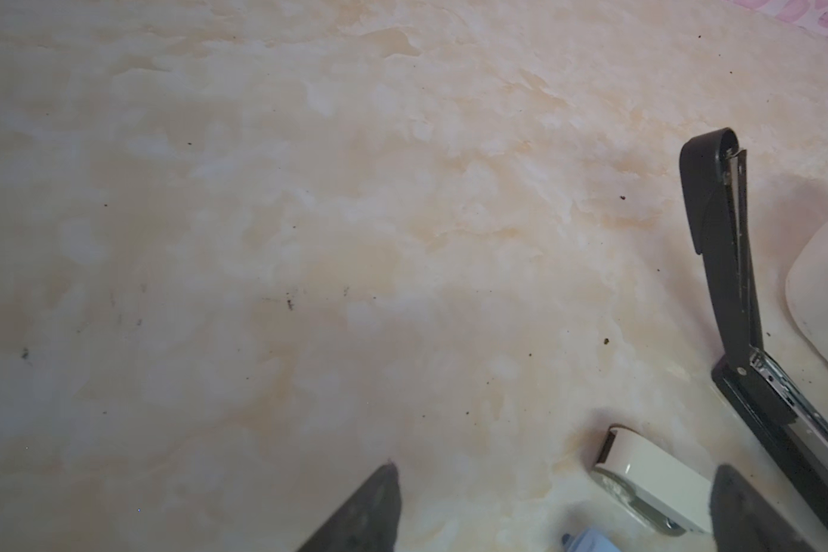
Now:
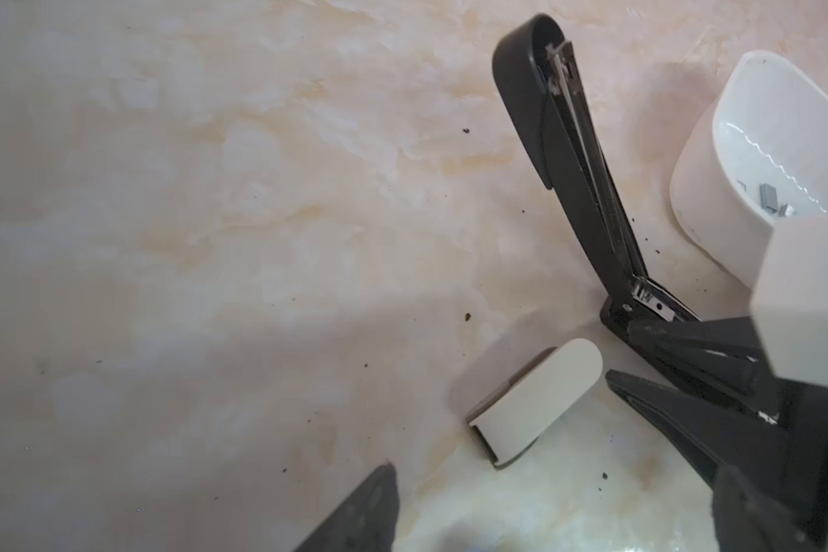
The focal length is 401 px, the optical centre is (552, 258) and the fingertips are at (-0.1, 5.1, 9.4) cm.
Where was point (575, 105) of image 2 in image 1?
[739, 195]
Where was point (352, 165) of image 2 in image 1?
[541, 205]
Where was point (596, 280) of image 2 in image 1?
[716, 340]
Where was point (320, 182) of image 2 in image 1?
[518, 212]
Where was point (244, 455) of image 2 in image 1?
[444, 392]
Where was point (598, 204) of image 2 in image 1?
[738, 274]
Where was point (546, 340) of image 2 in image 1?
[664, 379]
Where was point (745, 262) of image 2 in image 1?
out of view
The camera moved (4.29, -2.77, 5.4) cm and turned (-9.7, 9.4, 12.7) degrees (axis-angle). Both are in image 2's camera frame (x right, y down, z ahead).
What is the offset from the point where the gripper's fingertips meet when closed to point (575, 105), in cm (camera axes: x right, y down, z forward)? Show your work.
Same point in image 1: (739, 195)
Lens distortion: small
Without the rotation = (739, 195) rotated by (9.7, -9.4, -12.7) degrees = (646, 96)
Disparity in x = 646 - 575 = 71 px
Pixels from centre = 646 - 552 = 94 px
Depth = (focal length × move right - pixels from centre × move ahead) / disparity = (401 × 4.29 - 94 × 5.4) / 71 = (1720.29 - 507.6) / 71 = 1212.69 / 71 = 17.1 cm
Right of the camera ≈ 1.0 cm
Down from the camera ≈ -6.1 cm
Offset = (right, down, depth) - fingertips = (1.0, -6.1, 17.1) - (-0.1, 5.1, 9.4) = (1.1, -11.2, 7.7) cm
Is that point where the fingertips would close? no
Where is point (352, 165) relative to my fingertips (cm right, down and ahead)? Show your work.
Same point in image 1: (541, 205)
Lens distortion: small
Without the rotation = (541, 205) rotated by (9.7, -9.4, -12.7) degrees = (453, 144)
Disparity in x = 453 - 352 = 101 px
Pixels from centre = 453 - 552 = -99 px
Depth = (focal length × move right - pixels from centre × move ahead) / disparity = (401 × 4.29 - (-99) × 5.4) / 101 = (1720.29 - (-534.6)) / 101 = 2254.89 / 101 = 22.3 cm
Right of the camera ≈ -11.1 cm
Down from the camera ≈ -4.9 cm
Offset = (right, down, depth) - fingertips = (-11.1, -4.9, 22.3) - (-0.1, 5.1, 9.4) = (-11.0, -10.0, 12.9) cm
Is that point where the fingertips would close? no
